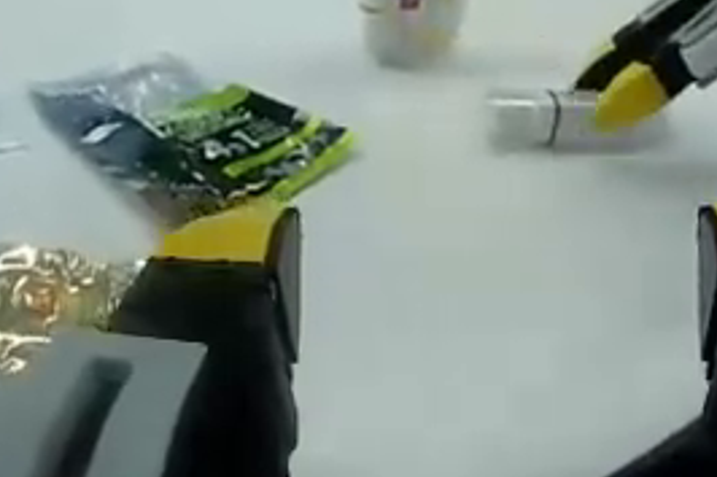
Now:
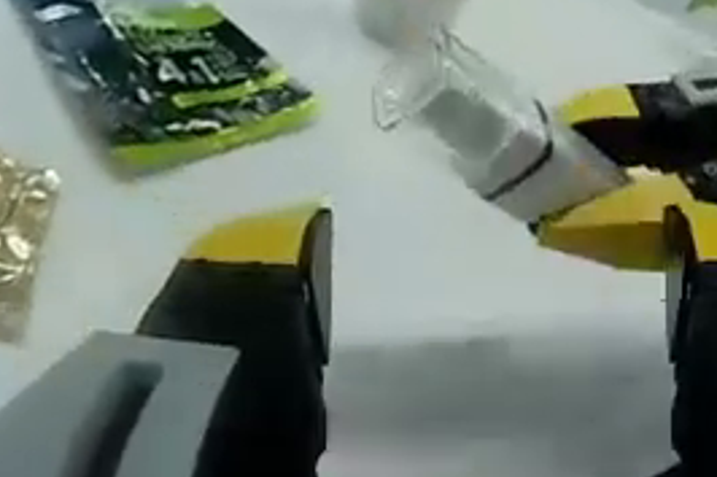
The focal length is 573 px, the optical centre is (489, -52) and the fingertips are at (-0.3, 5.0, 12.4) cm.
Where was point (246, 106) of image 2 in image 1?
[292, 158]
